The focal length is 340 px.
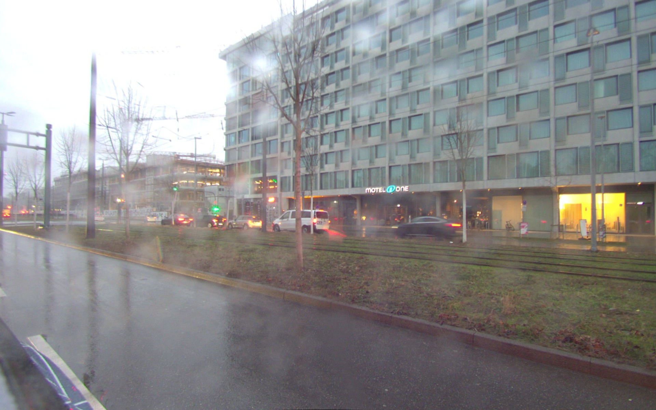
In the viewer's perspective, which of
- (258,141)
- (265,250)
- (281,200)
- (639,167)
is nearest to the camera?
(265,250)

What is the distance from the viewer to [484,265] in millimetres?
8389

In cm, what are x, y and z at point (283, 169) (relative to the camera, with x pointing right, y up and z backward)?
(-638, 532, -5513)

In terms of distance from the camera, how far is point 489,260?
30.7 feet

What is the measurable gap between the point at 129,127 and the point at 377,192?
32.5m

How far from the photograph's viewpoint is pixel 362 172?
4504 cm

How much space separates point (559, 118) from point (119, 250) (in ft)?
117

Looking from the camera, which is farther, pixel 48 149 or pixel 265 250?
pixel 48 149

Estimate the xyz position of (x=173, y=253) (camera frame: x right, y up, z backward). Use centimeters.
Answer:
(-501, -162, -1144)

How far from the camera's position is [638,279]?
6563 millimetres

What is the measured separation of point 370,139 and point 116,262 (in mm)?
37904

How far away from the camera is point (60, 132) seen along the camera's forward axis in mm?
20593

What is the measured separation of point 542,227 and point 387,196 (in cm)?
1762

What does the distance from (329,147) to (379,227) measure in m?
13.2

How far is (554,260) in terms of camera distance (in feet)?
31.2

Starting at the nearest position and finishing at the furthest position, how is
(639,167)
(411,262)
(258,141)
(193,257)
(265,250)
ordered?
(411,262), (193,257), (265,250), (639,167), (258,141)

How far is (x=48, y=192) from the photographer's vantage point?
2400 cm

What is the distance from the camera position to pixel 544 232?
3169 centimetres

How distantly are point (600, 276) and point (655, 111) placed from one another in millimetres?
29899

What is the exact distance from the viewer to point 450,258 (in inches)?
380

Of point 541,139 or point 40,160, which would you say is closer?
point 40,160

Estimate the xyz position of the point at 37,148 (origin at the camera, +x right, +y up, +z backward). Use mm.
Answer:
(-19872, 3756, -23749)

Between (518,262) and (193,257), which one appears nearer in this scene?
(518,262)
